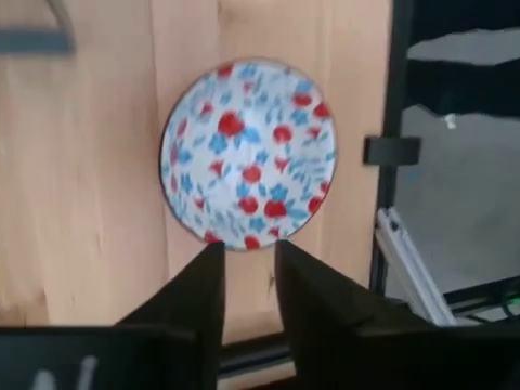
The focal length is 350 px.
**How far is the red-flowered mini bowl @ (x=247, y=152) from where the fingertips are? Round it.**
About 15 centimeters.

